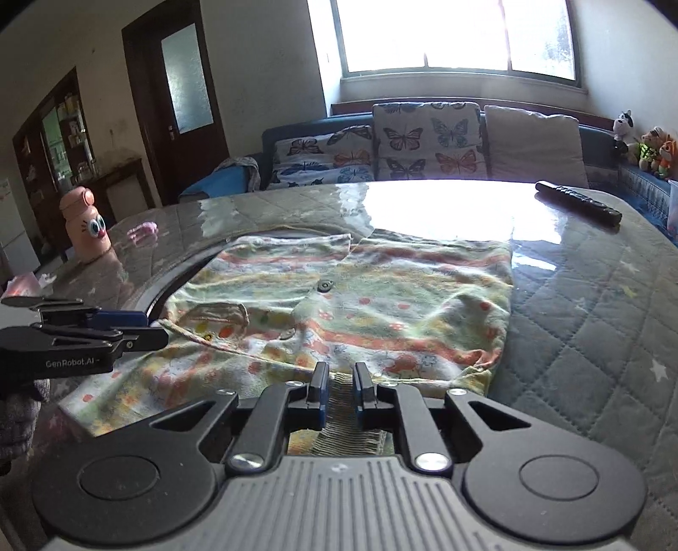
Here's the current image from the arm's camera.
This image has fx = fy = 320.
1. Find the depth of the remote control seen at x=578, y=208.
It's 38.2 cm away.
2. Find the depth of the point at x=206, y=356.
It's 21.3 cm away.
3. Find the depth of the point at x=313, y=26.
It's 147.7 cm away.
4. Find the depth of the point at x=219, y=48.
It's 159.6 cm away.
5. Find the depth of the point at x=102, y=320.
It's 21.0 cm away.
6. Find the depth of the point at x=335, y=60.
It's 198.4 cm away.
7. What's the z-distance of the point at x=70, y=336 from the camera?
That's 14.8 cm.
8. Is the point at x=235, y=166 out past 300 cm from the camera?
No.
